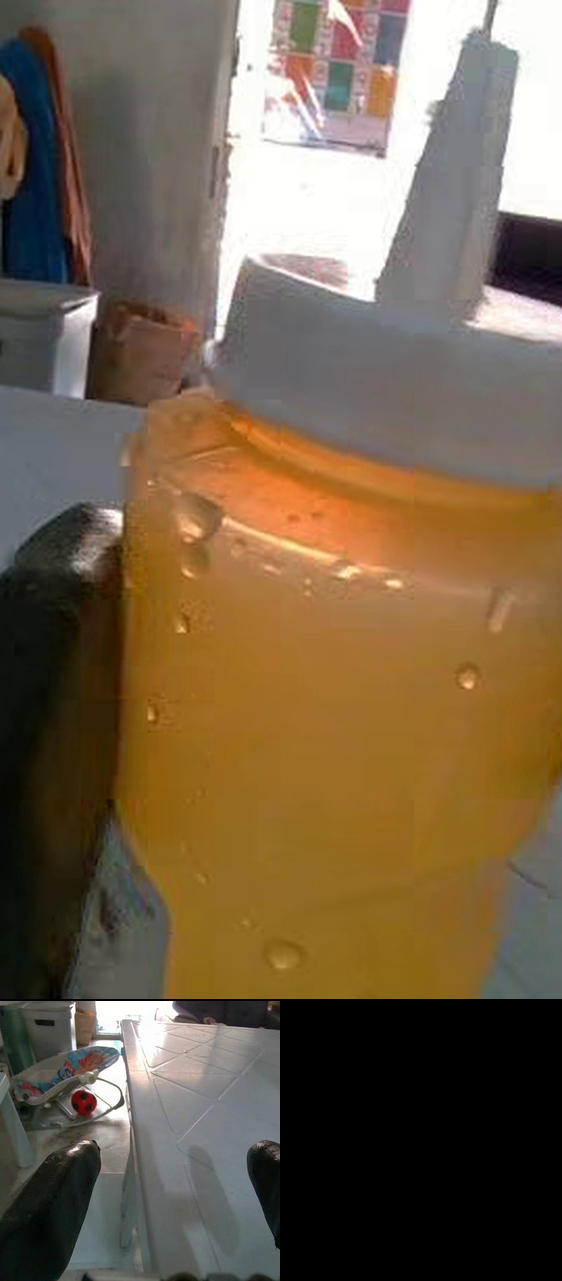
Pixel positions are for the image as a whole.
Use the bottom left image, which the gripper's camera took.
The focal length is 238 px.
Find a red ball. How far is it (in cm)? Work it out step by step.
Position in the image: (83, 1102)
Opposite edges: (74, 1093), (92, 1111)
Size in pixels = sqrt((92 - 74)^2 + (1111 - 1093)^2) = 25 px
Real size ≈ 14.1 cm
Depth = focal length * real size / size in pixels = 238 * 14.1 / 25 = 134.2 cm
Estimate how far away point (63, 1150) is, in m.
0.086
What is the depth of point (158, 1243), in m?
0.124
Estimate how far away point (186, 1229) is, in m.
0.132
